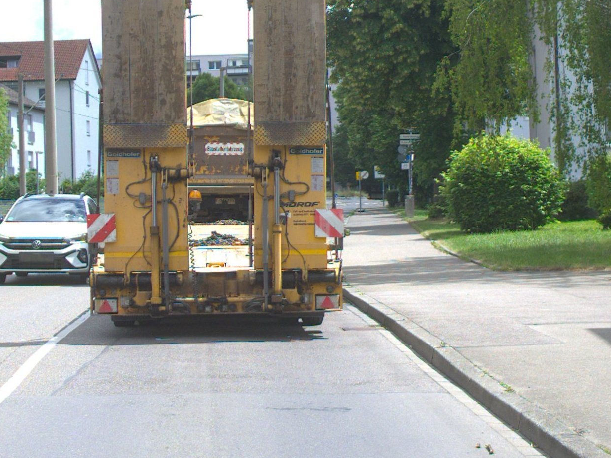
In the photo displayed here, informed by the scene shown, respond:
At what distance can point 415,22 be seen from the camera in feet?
206

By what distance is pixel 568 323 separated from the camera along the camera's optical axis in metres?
18.0

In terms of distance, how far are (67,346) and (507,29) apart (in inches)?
640

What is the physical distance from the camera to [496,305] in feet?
69.2

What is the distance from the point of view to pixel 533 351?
594 inches

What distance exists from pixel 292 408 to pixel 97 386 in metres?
2.19

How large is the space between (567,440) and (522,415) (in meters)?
1.17

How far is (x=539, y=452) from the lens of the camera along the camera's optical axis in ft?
34.6

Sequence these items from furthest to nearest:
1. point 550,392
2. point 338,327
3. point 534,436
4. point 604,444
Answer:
point 338,327
point 550,392
point 534,436
point 604,444

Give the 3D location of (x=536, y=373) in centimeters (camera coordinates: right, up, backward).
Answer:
(182, -114, -1349)

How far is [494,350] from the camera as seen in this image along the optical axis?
1525 cm

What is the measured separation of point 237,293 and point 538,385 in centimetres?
454

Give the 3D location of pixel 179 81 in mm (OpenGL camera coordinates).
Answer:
(-1209, 1409, -16293)

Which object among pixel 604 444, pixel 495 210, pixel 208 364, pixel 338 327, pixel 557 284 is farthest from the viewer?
pixel 495 210

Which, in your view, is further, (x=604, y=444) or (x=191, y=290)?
(x=191, y=290)

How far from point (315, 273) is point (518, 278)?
37.0 feet

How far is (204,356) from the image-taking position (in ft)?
52.5

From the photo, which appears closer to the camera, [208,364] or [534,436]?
[534,436]

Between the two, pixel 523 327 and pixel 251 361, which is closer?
pixel 251 361

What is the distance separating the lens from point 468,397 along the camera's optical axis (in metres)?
13.2

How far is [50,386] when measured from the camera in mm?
13726

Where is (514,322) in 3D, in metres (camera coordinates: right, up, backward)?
(2.23, -0.99, -18.23)

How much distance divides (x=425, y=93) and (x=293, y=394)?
50.6 metres
